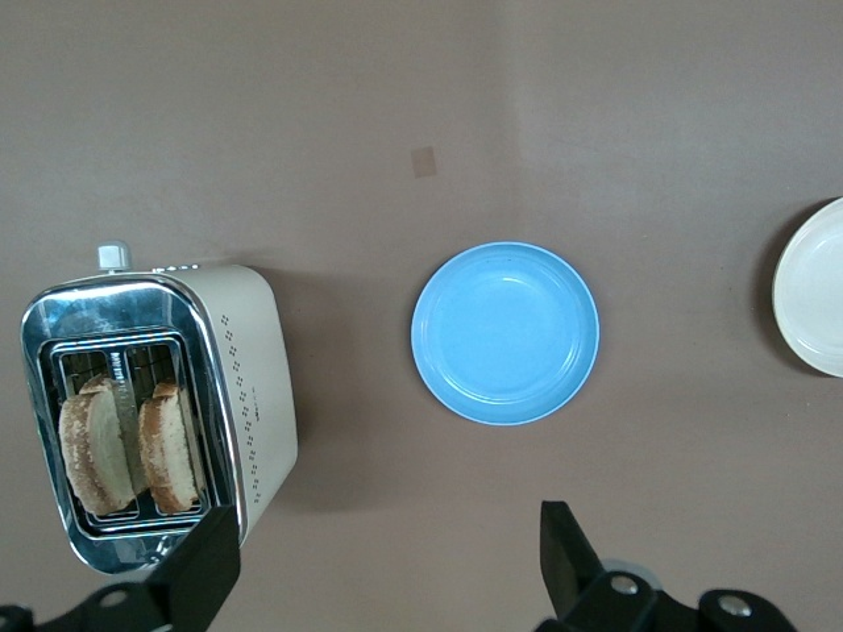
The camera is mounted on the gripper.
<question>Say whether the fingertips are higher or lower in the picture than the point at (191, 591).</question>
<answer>Higher</answer>
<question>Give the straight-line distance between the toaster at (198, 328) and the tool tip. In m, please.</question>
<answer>Approximately 0.282 metres</answer>
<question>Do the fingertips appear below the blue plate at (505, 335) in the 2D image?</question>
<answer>Yes</answer>
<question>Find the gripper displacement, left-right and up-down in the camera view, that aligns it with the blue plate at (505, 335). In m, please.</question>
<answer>Right by 0.096 metres, up by 0.013 metres</answer>
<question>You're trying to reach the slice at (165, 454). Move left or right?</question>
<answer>Left</answer>
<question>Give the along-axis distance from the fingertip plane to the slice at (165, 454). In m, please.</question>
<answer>Approximately 0.203 metres</answer>
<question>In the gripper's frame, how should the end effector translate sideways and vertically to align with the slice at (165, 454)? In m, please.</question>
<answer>Left by 0.181 metres, down by 0.053 metres</answer>
